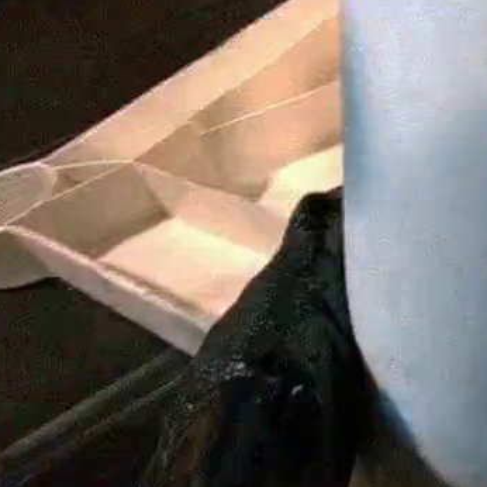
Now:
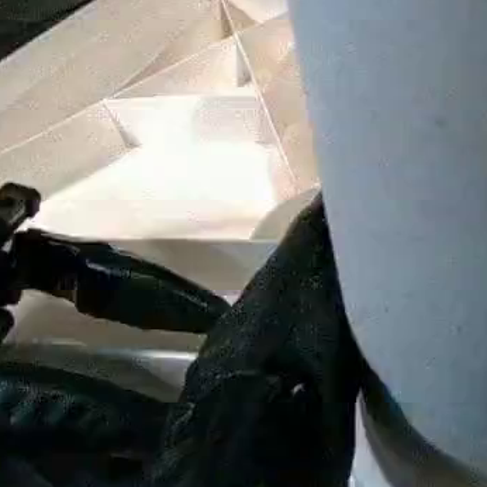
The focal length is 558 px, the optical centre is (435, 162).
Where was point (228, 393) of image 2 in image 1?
on the gripper
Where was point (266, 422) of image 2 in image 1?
on the gripper
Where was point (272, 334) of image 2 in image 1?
on the gripper
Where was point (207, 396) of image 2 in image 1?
on the gripper
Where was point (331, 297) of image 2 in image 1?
on the gripper
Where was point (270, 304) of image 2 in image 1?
on the gripper
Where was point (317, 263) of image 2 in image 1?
on the gripper
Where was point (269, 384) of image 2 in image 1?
on the gripper
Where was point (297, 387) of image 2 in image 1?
on the gripper
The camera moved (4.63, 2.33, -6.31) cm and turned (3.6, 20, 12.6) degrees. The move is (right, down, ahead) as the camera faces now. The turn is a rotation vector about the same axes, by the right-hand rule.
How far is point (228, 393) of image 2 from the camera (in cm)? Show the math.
In image 1: it moves with the camera, so can't triangulate
Depth by eye: about 6.1 cm
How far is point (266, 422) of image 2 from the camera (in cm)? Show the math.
In image 1: it moves with the camera, so can't triangulate
Depth by eye: about 6.0 cm
